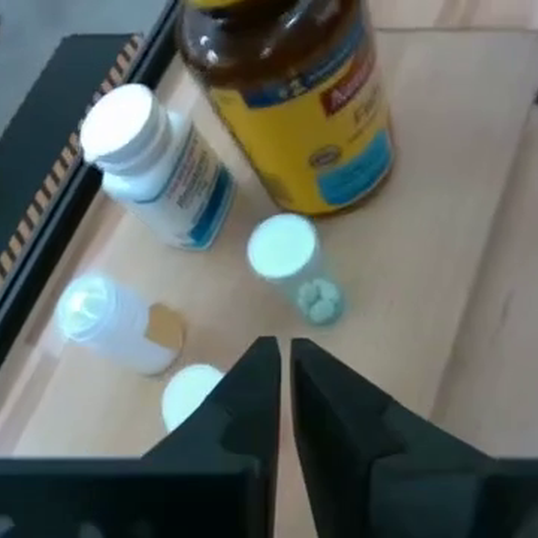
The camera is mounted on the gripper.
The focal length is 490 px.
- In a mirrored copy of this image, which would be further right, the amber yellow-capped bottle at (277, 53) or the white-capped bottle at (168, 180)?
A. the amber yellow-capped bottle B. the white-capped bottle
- B. the white-capped bottle
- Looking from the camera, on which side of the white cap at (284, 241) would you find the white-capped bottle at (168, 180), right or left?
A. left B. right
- A. left
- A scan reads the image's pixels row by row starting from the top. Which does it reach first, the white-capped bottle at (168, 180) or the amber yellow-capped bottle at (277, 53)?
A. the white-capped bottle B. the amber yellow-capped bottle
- B. the amber yellow-capped bottle
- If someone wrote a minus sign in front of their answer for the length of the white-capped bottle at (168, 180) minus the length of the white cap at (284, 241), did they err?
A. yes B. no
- A. yes
